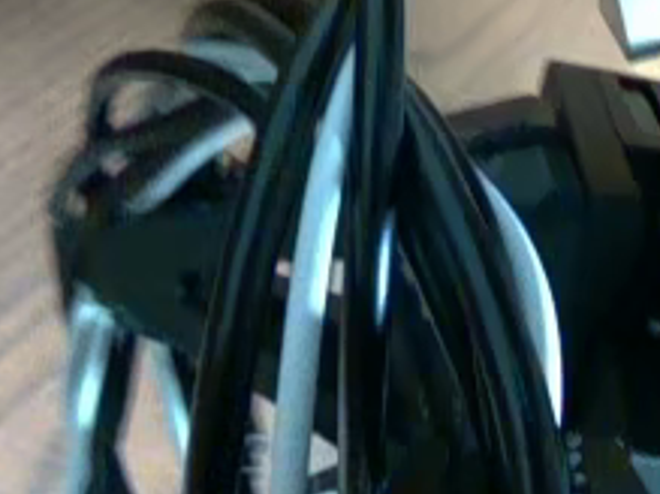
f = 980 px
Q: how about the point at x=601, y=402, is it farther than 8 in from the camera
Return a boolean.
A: False
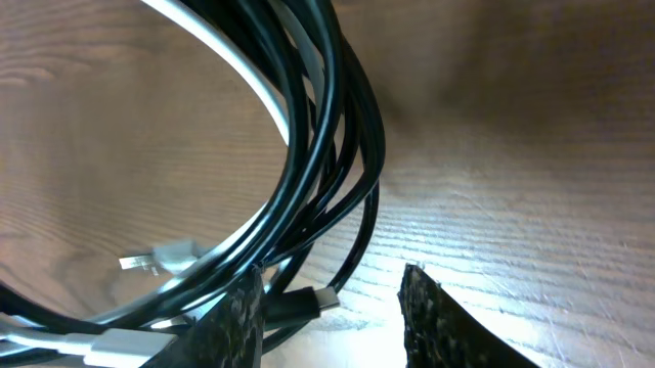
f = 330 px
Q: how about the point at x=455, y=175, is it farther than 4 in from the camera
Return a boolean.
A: True
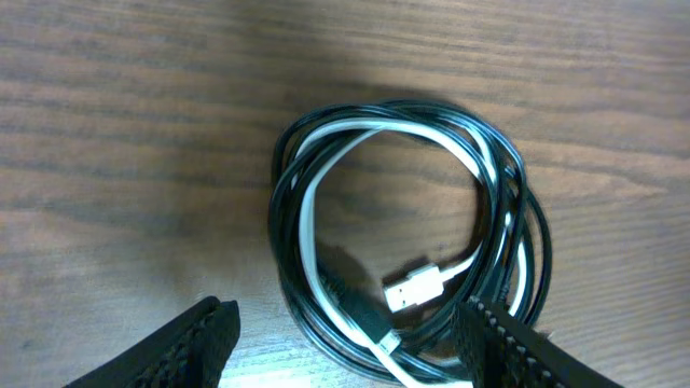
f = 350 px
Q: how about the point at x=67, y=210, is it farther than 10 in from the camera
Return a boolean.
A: False
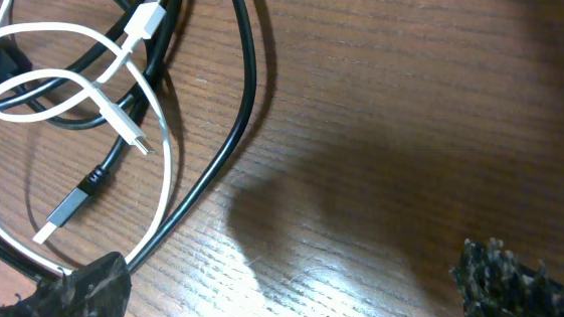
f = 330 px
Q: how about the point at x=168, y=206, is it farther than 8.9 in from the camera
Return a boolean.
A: False
